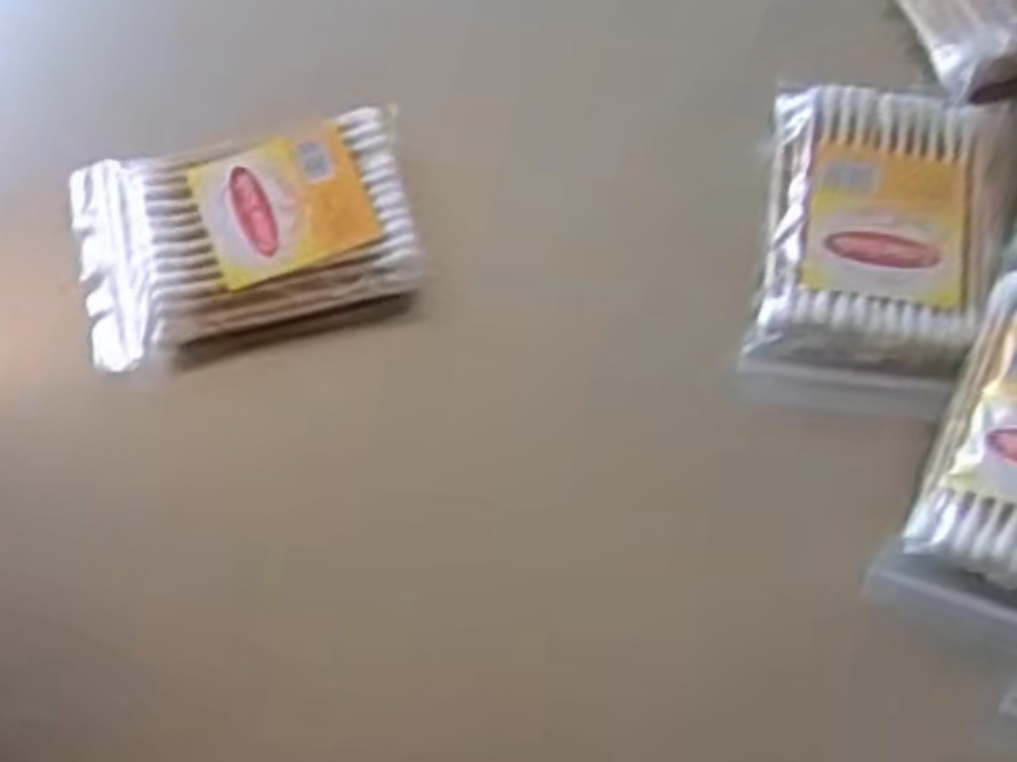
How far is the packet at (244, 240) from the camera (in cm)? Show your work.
Endpoints: (77, 276), (411, 207)
Physical size: about 9.3 cm
Size in pixels = sqrt((411 - 77)^2 + (276 - 207)^2) = 341 px
Focal length: about 1280 px
Depth = focal length * physical size / size in pixels = 1280 * 9.3 / 341 = 34.9 cm
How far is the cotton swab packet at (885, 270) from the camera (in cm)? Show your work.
Endpoints: (905, 91), (860, 408)
Physical size: about 8.4 cm
Size in pixels = sqrt((905 - 860)^2 + (408 - 91)^2) = 320 px
Depth = focal length * physical size / size in pixels = 1280 * 8.4 / 320 = 33.6 cm
